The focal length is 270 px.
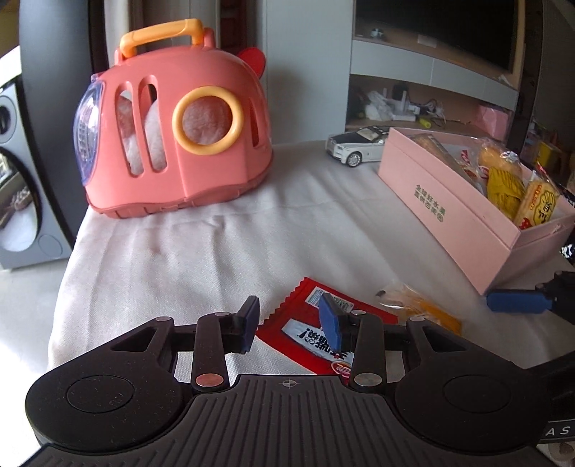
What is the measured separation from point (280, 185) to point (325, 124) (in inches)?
47.16

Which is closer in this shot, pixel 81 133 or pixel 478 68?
pixel 81 133

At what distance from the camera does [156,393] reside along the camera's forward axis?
51mm

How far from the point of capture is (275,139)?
1.33 metres

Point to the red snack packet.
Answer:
[316, 334]

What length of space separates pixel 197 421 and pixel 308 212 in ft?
0.72

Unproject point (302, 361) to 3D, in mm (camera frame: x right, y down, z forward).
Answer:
(8, 70, 139)

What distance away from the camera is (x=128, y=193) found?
21.1cm

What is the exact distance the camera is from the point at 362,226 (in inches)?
9.39

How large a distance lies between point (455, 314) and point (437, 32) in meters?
1.93

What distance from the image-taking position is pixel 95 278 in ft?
0.59

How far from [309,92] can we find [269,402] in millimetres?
1380

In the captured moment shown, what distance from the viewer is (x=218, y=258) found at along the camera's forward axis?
20.2cm

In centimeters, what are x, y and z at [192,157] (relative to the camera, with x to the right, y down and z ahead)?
(-8.0, -6.7, 20.7)

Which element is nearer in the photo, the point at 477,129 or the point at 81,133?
the point at 81,133

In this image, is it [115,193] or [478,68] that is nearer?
[115,193]

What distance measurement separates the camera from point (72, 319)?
148 millimetres

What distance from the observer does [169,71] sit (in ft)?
0.57
